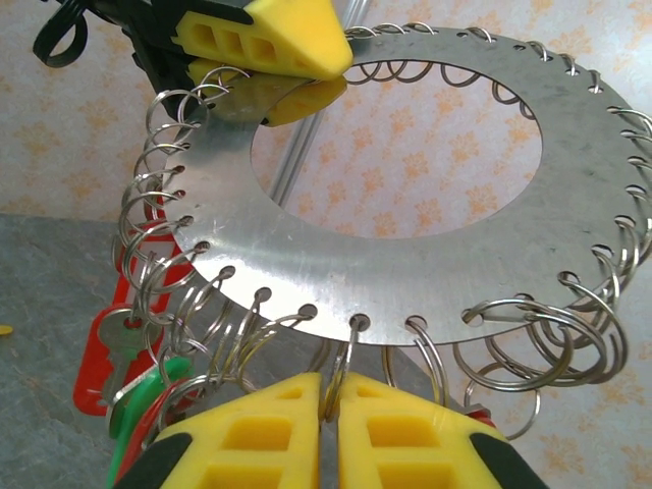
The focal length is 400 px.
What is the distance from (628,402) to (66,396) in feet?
2.06

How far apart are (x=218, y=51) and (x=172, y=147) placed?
4.8cm

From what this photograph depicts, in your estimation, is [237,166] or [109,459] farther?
[109,459]

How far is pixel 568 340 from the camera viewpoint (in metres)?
0.08

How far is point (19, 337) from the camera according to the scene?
389 millimetres

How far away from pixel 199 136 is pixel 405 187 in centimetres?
63.5

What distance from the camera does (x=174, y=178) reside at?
11.8cm

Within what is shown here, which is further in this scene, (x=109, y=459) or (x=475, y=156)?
(x=475, y=156)

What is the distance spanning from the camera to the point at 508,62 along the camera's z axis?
0.14 meters

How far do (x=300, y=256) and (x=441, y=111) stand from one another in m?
0.68

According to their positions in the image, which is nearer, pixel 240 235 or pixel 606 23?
pixel 240 235

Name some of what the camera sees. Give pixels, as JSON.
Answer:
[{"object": "split ring", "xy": [345, 350]}]

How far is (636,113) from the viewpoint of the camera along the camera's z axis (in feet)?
0.37

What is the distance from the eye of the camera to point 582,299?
0.265 ft

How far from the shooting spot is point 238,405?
73 millimetres

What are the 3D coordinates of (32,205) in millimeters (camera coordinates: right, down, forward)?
(-484, -58, 640)

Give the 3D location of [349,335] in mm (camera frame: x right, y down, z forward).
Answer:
(4, 20, 83)

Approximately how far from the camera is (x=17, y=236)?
527mm
